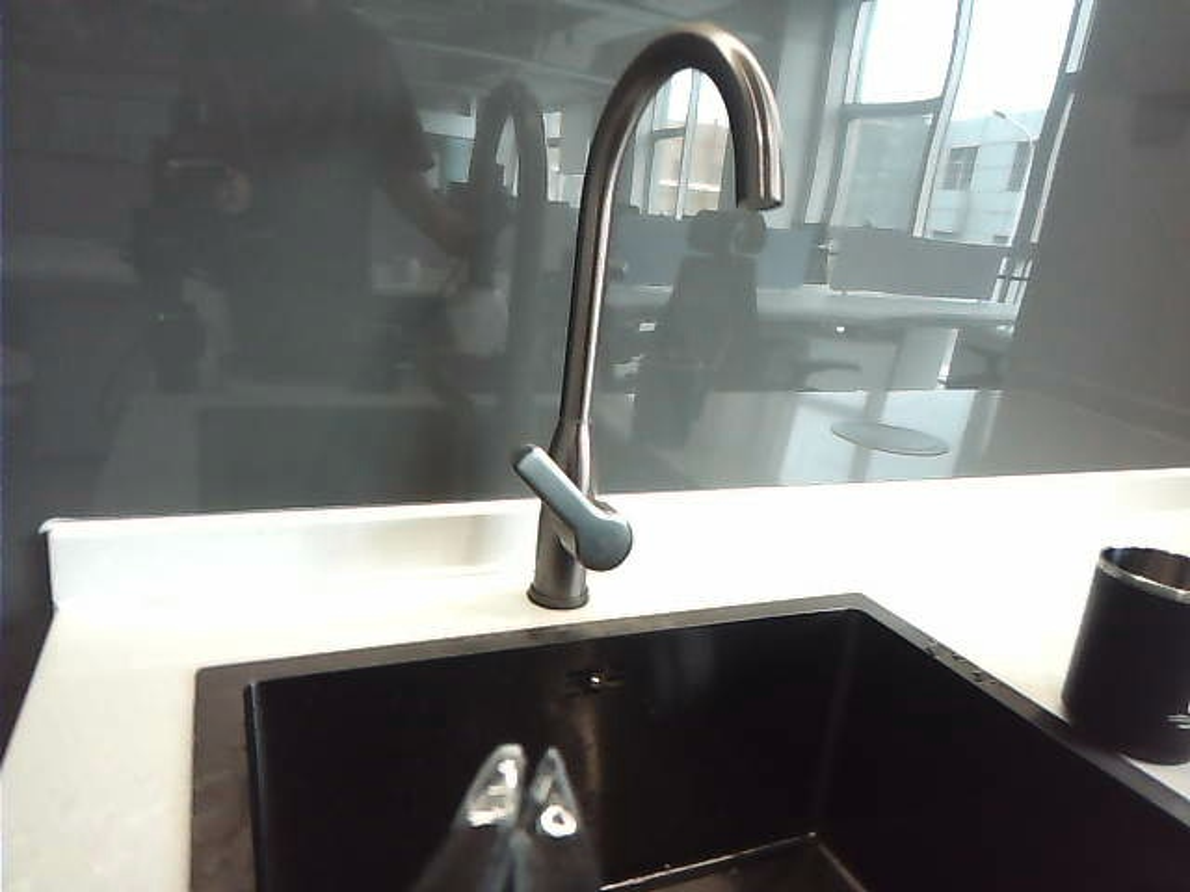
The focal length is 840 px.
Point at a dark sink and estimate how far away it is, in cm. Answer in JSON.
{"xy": [744, 725], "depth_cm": 63.9}
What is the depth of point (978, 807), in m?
0.56
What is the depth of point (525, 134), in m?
0.62
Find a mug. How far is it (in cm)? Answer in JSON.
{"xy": [1135, 649], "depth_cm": 50.5}
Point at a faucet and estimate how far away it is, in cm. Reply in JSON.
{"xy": [575, 428], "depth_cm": 59.9}
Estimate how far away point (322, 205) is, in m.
0.57
